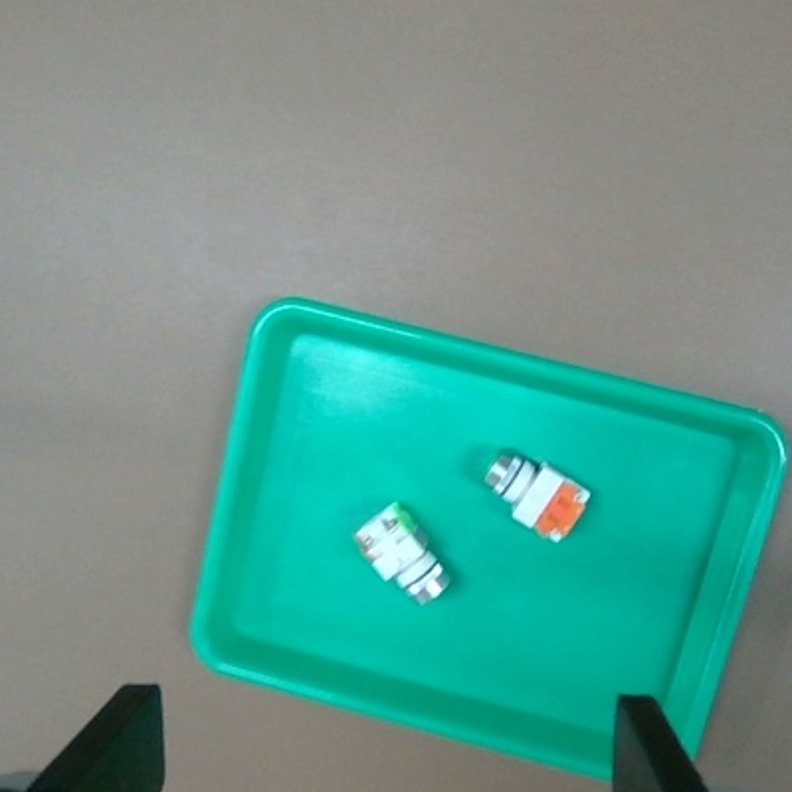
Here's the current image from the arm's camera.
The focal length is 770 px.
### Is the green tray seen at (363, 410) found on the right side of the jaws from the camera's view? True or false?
false

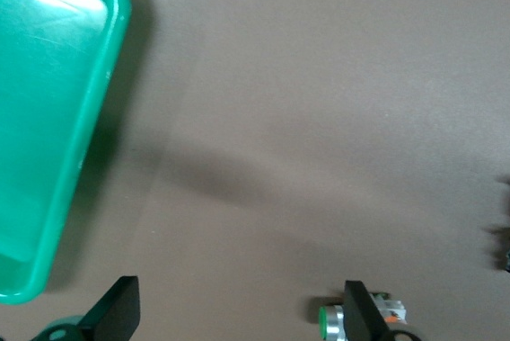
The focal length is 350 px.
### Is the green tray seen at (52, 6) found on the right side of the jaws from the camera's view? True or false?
false

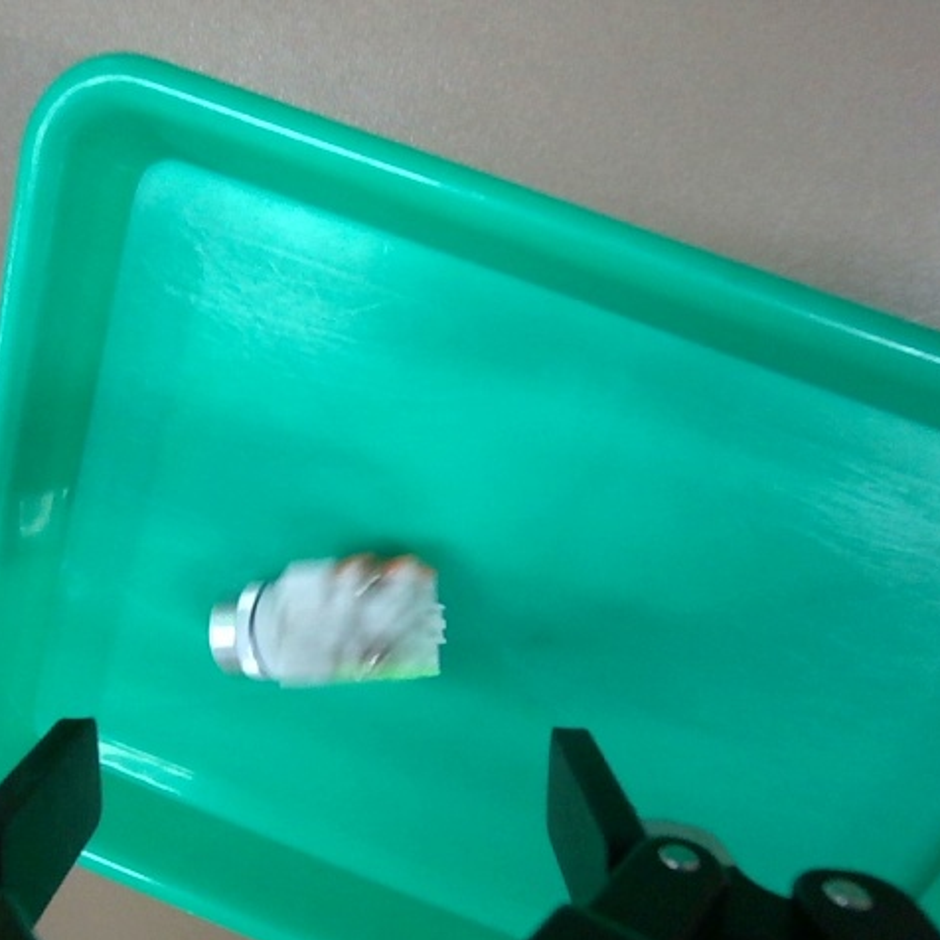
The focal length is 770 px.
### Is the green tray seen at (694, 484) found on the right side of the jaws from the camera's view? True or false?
true

